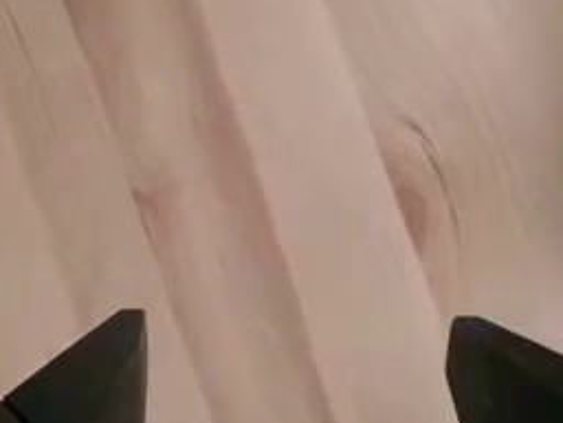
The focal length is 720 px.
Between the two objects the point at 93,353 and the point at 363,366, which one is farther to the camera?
the point at 363,366

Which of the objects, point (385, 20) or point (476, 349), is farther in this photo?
point (385, 20)

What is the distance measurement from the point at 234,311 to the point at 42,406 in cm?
18.1

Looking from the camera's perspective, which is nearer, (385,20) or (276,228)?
(385,20)

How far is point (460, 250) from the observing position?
217 mm

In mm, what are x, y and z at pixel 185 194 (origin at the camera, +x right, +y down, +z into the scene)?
(-35, -6, 253)

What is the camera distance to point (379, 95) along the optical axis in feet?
0.724

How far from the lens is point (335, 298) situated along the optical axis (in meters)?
0.235

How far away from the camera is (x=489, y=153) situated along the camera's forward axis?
0.210 m

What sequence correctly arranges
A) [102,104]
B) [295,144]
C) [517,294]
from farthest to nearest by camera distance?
[102,104], [295,144], [517,294]

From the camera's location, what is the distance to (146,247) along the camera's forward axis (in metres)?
0.263

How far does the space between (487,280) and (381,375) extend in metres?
0.046

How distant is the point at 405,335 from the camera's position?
0.228 m

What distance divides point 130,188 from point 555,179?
14.4 cm

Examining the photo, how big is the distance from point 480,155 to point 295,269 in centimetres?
6.9

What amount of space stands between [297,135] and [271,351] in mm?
75

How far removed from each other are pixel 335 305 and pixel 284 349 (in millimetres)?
25

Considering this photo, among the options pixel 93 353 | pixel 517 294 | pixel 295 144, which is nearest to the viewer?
pixel 93 353

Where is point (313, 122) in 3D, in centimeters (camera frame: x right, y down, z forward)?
(1.0, -2.8, 23.0)

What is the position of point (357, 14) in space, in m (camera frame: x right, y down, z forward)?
(0.022, -0.060, 0.220)

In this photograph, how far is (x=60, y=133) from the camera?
27.2cm

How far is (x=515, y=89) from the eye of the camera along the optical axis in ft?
0.673

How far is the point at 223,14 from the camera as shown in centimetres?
23.8
